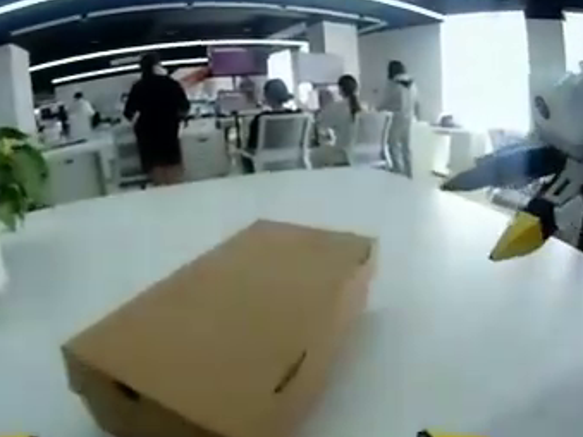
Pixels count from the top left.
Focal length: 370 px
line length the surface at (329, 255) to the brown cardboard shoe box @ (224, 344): 16.4 cm
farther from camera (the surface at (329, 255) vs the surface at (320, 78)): the surface at (320, 78)
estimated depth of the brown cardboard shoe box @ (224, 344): 22.2 cm
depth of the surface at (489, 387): 29.2 cm
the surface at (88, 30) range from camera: 469.3 cm
